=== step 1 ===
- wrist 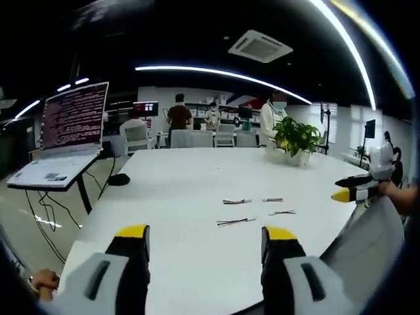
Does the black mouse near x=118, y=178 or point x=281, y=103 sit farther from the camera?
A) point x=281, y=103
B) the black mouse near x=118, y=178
A) point x=281, y=103
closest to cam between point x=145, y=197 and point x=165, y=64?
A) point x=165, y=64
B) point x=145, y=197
B) point x=145, y=197
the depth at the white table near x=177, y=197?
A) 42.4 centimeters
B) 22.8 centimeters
A) 42.4 centimeters
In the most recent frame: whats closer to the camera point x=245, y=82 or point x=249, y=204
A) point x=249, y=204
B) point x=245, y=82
A) point x=249, y=204
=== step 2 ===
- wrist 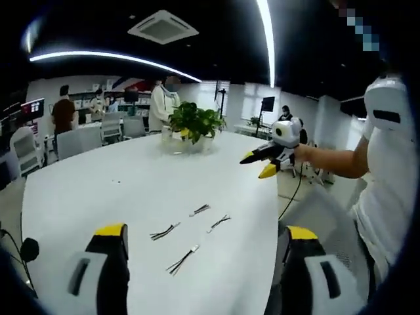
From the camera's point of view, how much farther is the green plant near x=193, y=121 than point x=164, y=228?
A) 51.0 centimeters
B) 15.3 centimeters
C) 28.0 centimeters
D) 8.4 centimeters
A) 51.0 centimeters
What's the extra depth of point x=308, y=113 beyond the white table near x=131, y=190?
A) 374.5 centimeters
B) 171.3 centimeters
A) 374.5 centimeters
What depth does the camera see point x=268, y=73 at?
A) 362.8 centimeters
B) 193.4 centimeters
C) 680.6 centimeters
A) 362.8 centimeters
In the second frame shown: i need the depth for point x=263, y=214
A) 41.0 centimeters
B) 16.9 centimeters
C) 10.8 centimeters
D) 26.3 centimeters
A) 41.0 centimeters
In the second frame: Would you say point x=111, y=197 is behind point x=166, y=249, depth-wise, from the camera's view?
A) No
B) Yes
B) Yes
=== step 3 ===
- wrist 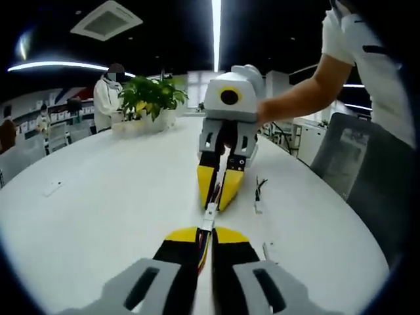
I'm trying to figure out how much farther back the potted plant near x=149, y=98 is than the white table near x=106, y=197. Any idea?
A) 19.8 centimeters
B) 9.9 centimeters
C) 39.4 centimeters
C) 39.4 centimeters
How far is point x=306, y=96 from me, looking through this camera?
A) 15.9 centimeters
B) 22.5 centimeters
B) 22.5 centimeters
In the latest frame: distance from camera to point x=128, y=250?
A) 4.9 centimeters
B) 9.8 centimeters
B) 9.8 centimeters
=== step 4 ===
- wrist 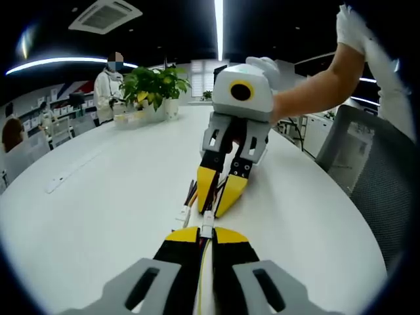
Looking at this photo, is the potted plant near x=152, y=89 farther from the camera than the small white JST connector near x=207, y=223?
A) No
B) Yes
B) Yes
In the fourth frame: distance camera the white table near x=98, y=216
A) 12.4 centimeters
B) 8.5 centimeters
A) 12.4 centimeters
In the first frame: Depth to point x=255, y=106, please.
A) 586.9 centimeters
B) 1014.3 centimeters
A) 586.9 centimeters
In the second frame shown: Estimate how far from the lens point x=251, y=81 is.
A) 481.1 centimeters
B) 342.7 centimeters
A) 481.1 centimeters
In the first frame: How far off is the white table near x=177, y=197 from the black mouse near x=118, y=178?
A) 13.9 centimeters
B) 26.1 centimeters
B) 26.1 centimeters
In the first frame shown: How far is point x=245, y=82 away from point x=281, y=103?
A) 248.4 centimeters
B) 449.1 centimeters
B) 449.1 centimeters
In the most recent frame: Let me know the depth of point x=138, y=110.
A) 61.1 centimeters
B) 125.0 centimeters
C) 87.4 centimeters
A) 61.1 centimeters
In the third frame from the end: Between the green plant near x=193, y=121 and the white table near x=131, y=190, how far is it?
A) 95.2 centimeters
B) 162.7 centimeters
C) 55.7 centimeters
C) 55.7 centimeters
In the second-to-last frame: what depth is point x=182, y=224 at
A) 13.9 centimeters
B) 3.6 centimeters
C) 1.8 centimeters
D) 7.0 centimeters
A) 13.9 centimeters
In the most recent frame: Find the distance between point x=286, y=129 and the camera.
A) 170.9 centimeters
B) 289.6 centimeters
B) 289.6 centimeters
